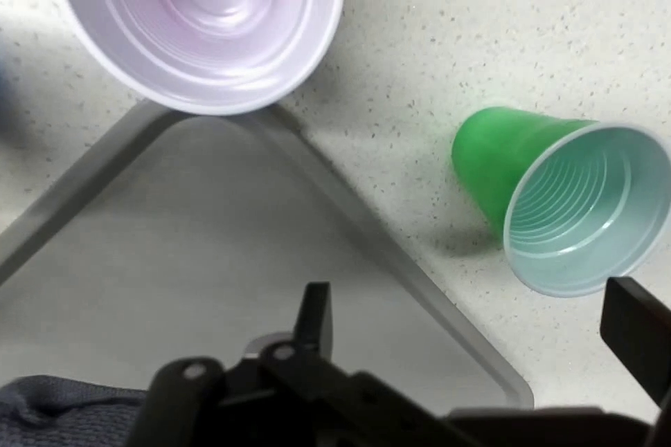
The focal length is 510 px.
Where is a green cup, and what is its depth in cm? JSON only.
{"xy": [569, 180], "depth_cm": 30.7}
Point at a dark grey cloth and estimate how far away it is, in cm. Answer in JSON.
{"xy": [52, 419], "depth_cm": 33.2}
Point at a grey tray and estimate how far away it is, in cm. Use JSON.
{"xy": [154, 265], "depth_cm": 32.6}
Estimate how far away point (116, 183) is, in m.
0.299
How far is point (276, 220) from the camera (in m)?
0.332
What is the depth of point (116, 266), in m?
0.321
